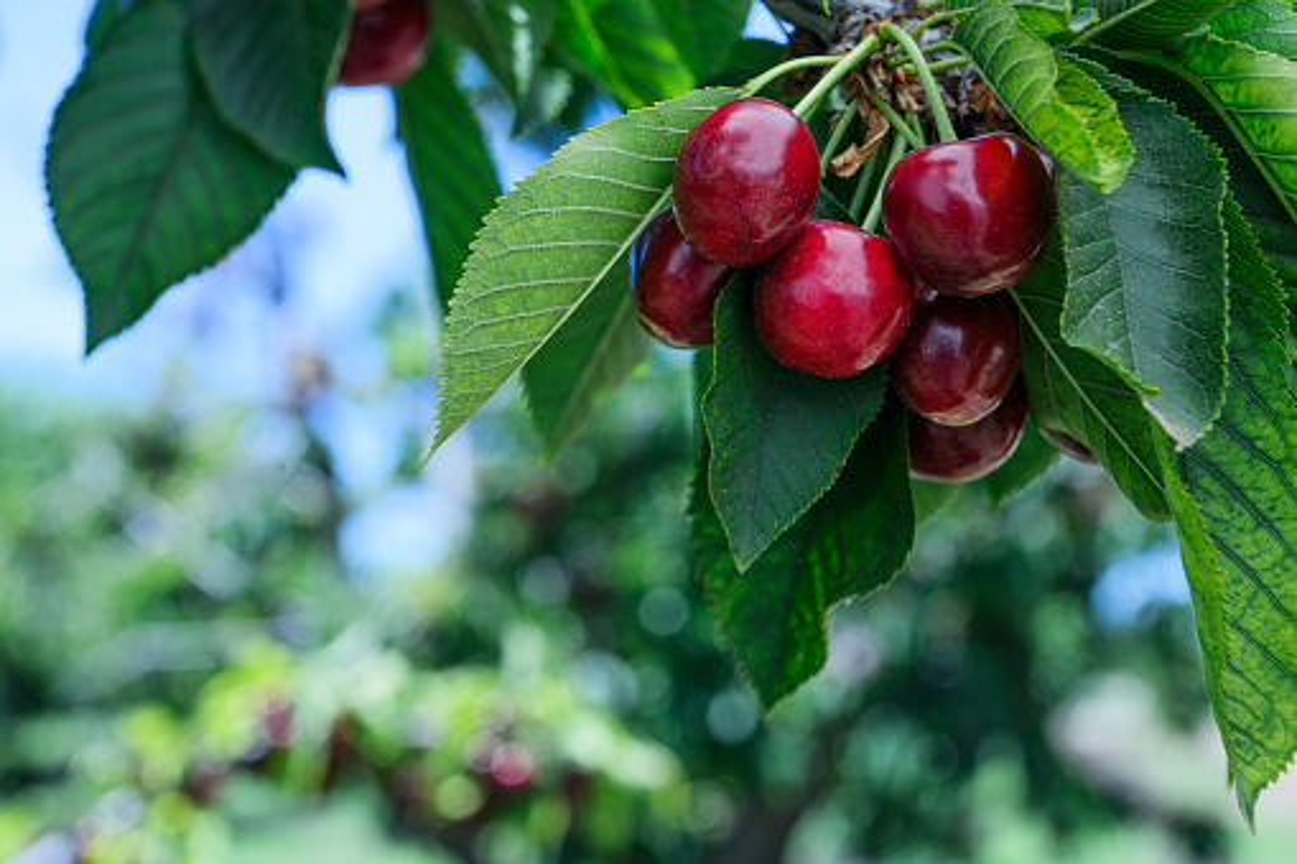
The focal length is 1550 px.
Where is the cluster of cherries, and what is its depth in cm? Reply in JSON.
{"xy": [862, 273], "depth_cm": 24.1}
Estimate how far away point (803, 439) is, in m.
0.248
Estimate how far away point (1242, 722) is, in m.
0.222
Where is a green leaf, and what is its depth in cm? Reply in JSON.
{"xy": [1153, 266], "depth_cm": 22.0}
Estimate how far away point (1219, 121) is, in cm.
24.3
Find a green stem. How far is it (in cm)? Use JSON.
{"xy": [923, 80], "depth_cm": 24.7}
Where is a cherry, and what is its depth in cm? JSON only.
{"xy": [745, 182], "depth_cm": 23.1}
